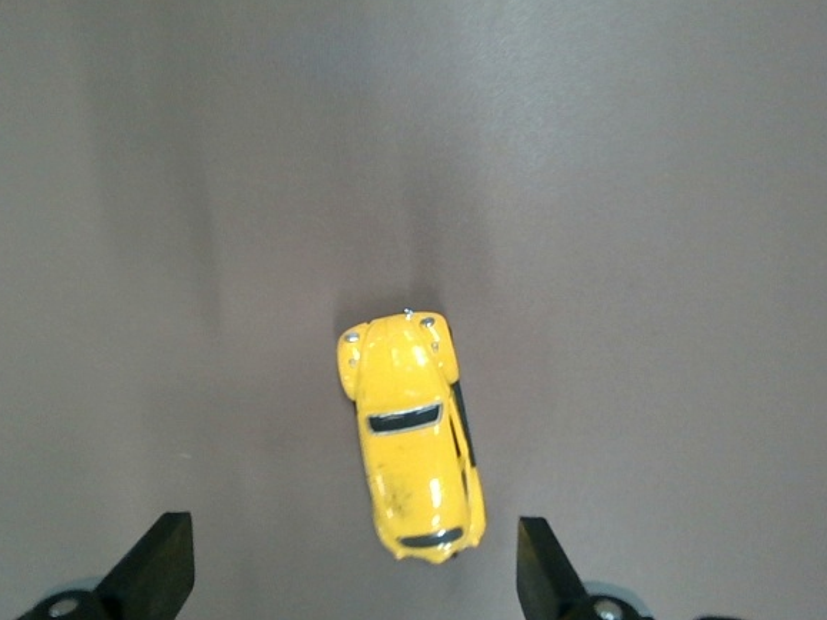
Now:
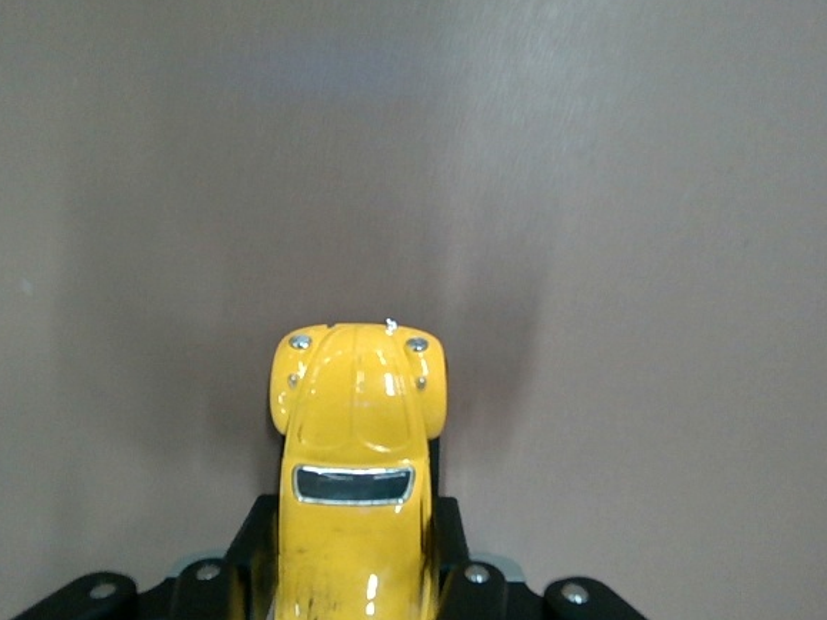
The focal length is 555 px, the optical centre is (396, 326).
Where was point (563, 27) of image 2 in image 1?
[492, 224]
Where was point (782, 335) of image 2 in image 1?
[691, 391]
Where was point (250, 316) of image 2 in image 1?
[331, 450]
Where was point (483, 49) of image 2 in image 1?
[442, 251]
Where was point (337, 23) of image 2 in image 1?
[345, 257]
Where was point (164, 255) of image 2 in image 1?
[270, 423]
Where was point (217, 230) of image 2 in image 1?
[299, 402]
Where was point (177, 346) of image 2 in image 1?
[291, 477]
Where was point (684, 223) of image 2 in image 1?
[604, 332]
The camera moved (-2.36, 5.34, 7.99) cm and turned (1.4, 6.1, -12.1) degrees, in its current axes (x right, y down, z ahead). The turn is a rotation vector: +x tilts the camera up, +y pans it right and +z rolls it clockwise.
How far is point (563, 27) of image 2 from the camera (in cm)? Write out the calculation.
In image 1: (492, 224)
Lens distortion: small
Corrected for the turn = (492, 224) rotated by (-1.4, -6.1, 12.1) degrees = (450, 255)
Shift in y = 255 - 27 = 228 px
Pixels from centre = 255 - 326 = -71 px
Depth = (focal length * move down - pixels from centre * move ahead) / shift = (555 * 5.34 - (-71) * 7.99) / 228 = (2963.7 - (-567.29)) / 228 = 3530.99 / 228 = 15.5 cm
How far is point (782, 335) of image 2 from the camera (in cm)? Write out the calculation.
In image 1: (691, 391)
Lens distortion: small
Corrected for the turn = (691, 391) rotated by (-1.4, -6.1, 12.1) degrees = (600, 453)
Shift in x = 600 - 782 = -182 px
Pixels from centre = 600 - 396 = 204 px
Depth = (focal length * move right - pixels from centre * move ahead) / shift = (555 * (-2.36) - 204 * 7.99) / (-182) = (-1309.8 - 1629.96) / (-182) = -2939.76 / (-182) = 16.2 cm
